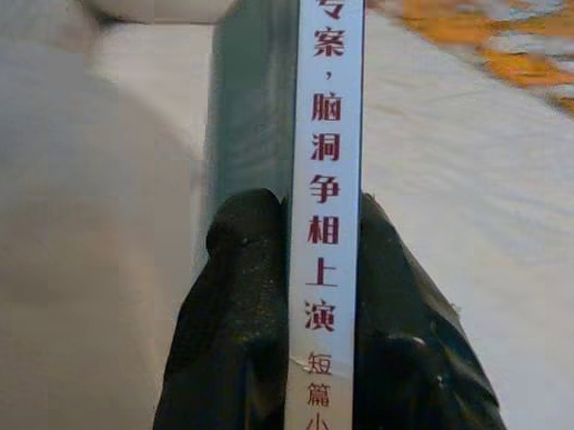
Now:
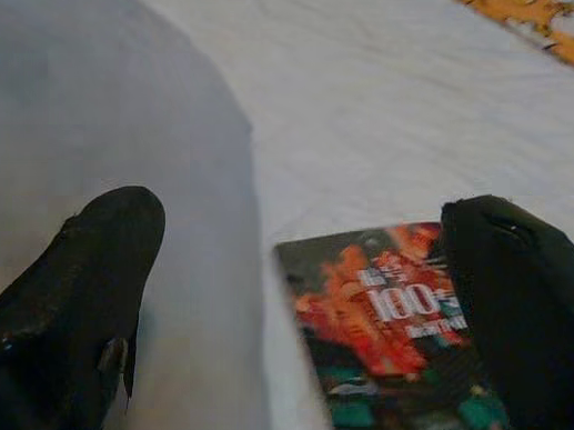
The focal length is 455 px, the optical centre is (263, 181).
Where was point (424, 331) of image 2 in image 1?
hidden
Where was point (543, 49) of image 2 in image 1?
[477, 67]
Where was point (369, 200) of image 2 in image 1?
hidden
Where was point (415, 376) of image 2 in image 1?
hidden
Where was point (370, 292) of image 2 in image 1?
hidden
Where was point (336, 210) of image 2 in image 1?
hidden
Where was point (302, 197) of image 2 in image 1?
hidden
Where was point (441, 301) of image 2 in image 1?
hidden
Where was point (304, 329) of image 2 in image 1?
hidden
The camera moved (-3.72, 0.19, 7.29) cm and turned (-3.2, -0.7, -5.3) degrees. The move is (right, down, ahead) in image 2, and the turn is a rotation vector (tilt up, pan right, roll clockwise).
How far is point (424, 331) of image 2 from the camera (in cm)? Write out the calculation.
Match in image 1: hidden, so can't triangulate
Depth by eye ≈ 28.4 cm
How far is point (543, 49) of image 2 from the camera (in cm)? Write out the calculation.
Match in image 1: (477, 67)
Lens distortion: small
With the camera's turn undone = (477, 67) rotated by (3.2, 0.7, 5.3) degrees = (498, 60)
Shift in x = 498 − 543 = -45 px
Pixels from centre = 498 − 263 = 235 px
Depth = (focal length × move right − pixels from centre × move ahead) ÷ shift = (455 × (-3.72) − 235 × 7.29) ÷ (-45) = (-1692.6 − 1713.15) ÷ (-45) = -3405.75 ÷ (-45) = 75.7 cm
